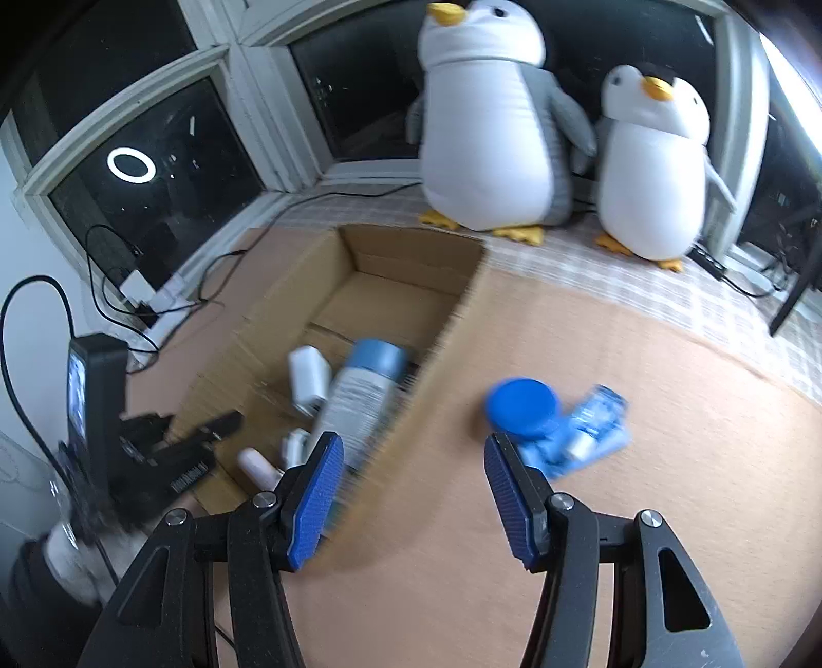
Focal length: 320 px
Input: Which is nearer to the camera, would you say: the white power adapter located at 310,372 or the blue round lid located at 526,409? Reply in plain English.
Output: The closer one is the blue round lid.
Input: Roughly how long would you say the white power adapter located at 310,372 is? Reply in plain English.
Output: Approximately 5.4 centimetres.
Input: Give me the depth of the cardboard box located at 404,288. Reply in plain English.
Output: I'd say 30.0 centimetres.
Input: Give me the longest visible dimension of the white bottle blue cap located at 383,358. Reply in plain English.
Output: 4.2 centimetres or so.
